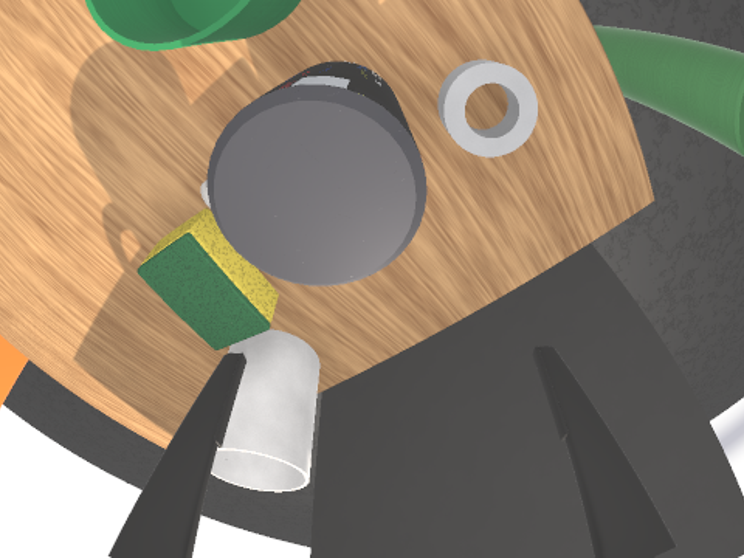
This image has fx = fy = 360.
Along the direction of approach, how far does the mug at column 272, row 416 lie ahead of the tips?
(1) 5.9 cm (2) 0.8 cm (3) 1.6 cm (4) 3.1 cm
(1)

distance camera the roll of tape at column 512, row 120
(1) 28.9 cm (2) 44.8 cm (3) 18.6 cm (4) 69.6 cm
(3)

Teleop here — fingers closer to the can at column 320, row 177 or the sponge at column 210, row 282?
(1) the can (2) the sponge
(1)

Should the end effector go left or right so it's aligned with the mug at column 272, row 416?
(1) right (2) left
(2)

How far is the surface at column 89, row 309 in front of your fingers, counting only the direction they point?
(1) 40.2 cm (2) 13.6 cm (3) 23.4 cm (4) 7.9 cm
(2)

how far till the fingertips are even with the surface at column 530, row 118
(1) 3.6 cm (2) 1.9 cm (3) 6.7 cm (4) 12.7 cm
(4)

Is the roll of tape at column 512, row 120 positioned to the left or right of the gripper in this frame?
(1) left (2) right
(2)

